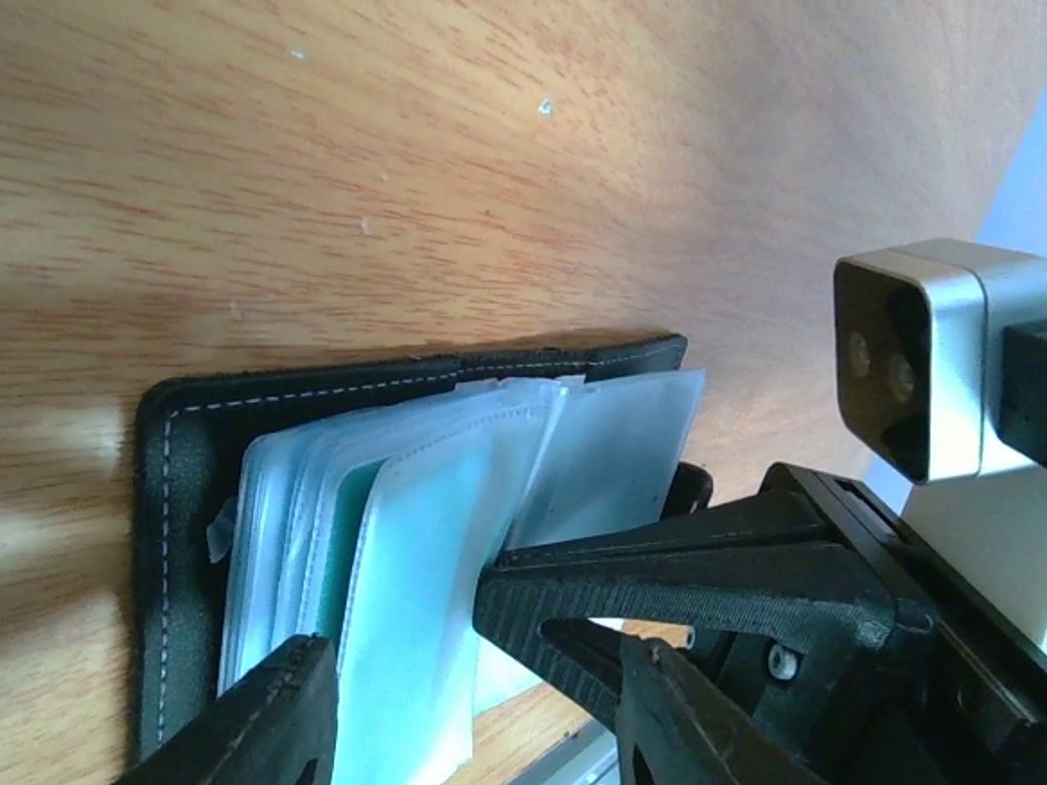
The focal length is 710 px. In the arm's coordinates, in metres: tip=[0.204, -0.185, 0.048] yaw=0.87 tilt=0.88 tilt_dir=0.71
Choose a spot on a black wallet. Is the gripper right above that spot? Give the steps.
Black wallet: pixel (196, 426)
Where the gripper would land: (353, 586)
Offset right in the image ≈ -0.012 m
Offset up in the image ≈ 0.030 m
Image right, in the arm's axes = (cos(yaw), sin(yaw)) = (cos(0.87), sin(0.87)) = (0.645, 0.764)
Image up, in the arm's axes = (-sin(yaw), cos(yaw)) = (-0.764, 0.645)
Move = offset right × image right + offset up × image up = -0.012 × (0.645, 0.764) + 0.030 × (-0.764, 0.645) = (-0.031, 0.010) m
Target = tip + move = (0.204, -0.185) + (-0.031, 0.010) = (0.173, -0.175) m
Length of the move = √((-0.031)² + 0.010²) = 0.033 m
Lined up (within 0.02 m)? 0.033 ≥ 0.02, so no
